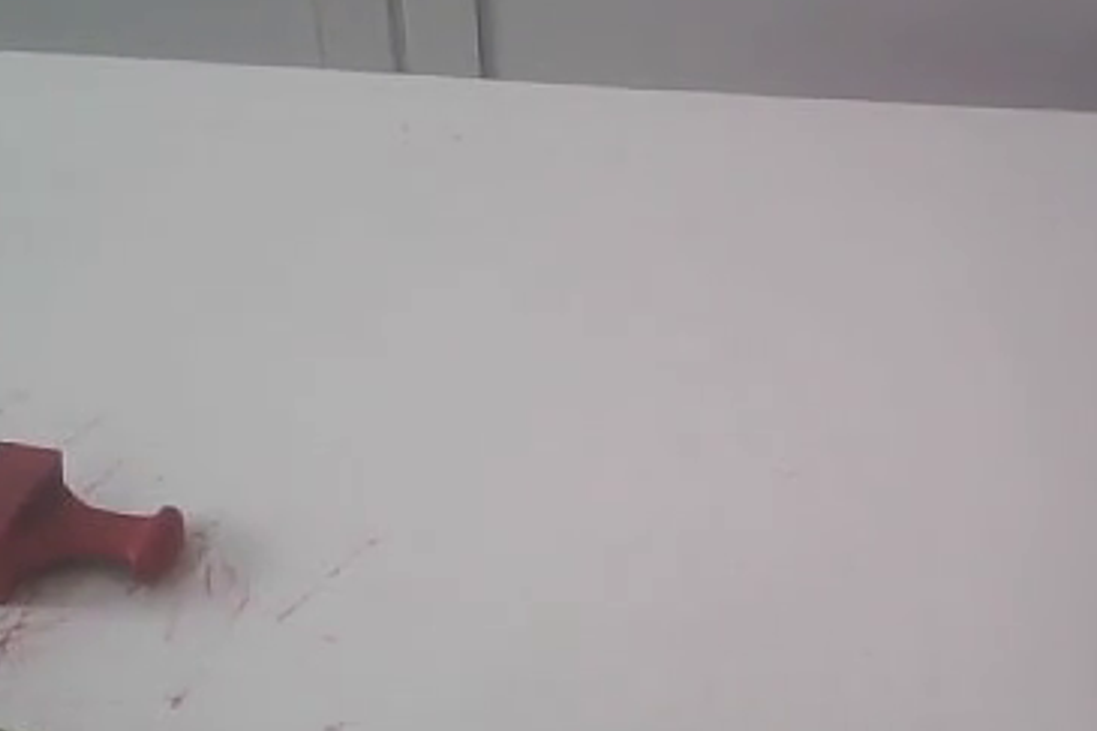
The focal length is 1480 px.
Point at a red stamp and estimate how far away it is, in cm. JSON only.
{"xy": [40, 530], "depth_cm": 40.5}
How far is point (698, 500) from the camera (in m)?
0.45
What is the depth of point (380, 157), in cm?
64.4
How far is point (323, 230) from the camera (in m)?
0.59
